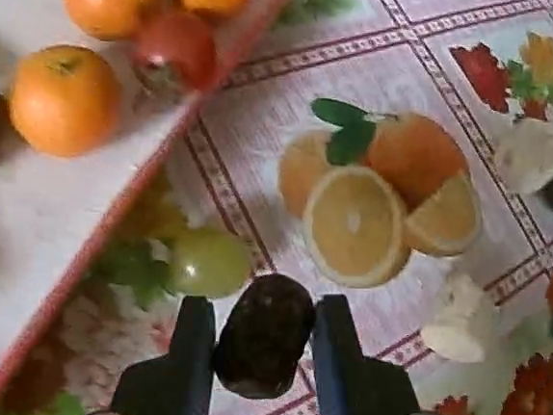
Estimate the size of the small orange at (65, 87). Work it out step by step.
Physical size ≈ 3.4 cm
Opposite edges: (65, 45), (65, 156)
Size in the image = 156 − 45 = 111 px
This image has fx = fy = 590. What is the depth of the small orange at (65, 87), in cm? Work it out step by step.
Depth = focal length × physical size / size in the image = 590 × 3.4 / 111 = 18.1 cm
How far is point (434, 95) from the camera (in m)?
0.259
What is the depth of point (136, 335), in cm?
17.5
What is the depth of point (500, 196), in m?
0.244
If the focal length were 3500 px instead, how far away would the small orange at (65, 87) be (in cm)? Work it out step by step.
Depth = focal length × physical size / size in the image = 3500 × 3.4 / 111 = 107.2 cm
